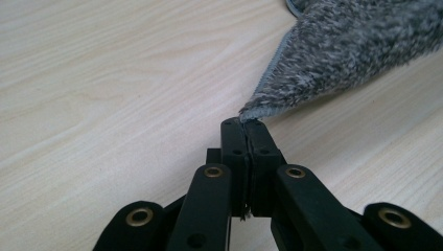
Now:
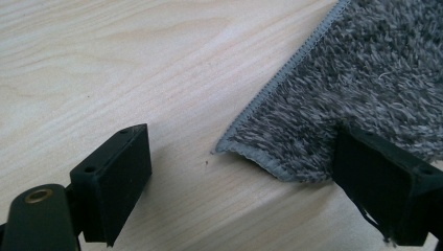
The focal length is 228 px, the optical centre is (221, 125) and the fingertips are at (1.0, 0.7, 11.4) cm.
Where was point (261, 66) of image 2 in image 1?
[257, 66]
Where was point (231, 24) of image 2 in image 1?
[232, 42]
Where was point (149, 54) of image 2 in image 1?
[178, 66]
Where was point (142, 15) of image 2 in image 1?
[170, 41]
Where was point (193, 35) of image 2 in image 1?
[207, 51]
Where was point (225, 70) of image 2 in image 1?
[232, 71]
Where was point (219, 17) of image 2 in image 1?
[223, 38]
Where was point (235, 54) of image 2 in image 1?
[238, 61]
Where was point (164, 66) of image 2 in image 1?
[189, 72]
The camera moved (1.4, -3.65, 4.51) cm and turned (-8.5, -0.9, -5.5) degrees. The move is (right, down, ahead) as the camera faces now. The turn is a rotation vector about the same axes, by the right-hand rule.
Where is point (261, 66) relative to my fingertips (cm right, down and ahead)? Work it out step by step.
In image 1: (257, 66)
Lens distortion: small
With the camera's turn undone = (257, 66) rotated by (8.5, 0.9, 5.5) degrees = (270, 32)
Parallax in y = 32 - 66 = -34 px
Pixels from centre = 32 - 125 = -93 px
Depth = (focal length * move down - pixels from centre * move ahead) / parallax = (228 * (-3.65) - (-93) * 4.51) / (-34) = (-832.2 - (-419.43)) / (-34) = -412.77 / (-34) = 12.1 cm
Right of the camera = (x - centre x) * depth / focal length = (261 - 221) * 12.1 / 228 = 2.1 cm
Down from the camera = (y - centre y) * depth / focal length = (66 - 125) * 12.1 / 228 = -3.1 cm
Offset = (right, down, depth) - fingertips = (2.1, -3.1, 12.1) - (1.0, 0.7, 11.4) = (1.1, -3.8, 0.7) cm
Between the fingers? no
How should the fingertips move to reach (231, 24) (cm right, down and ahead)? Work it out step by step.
In image 1: (232, 42)
Lens distortion: small
With the camera's turn undone = (232, 42) rotated by (8.5, 0.9, 5.5) degrees = (247, 3)
Parallax in y = 3 - 24 = -21 px
Pixels from centre = 3 - 125 = -122 px
Depth = (focal length * move down - pixels from centre * move ahead) / parallax = (228 * (-3.65) - (-122) * 4.51) / (-21) = (-832.2 - (-550.22)) / (-21) = -281.98 / (-21) = 13.4 cm
Right of the camera = (x - centre x) * depth / focal length = (231 - 221) * 13.4 / 228 = 0.6 cm
Down from the camera = (y - centre y) * depth / focal length = (24 - 125) * 13.4 / 228 = -5.9 cm
Offset = (right, down, depth) - fingertips = (0.6, -5.9, 13.4) - (1.0, 0.7, 11.4) = (-0.4, -6.6, 2.0) cm
Between the fingers? no
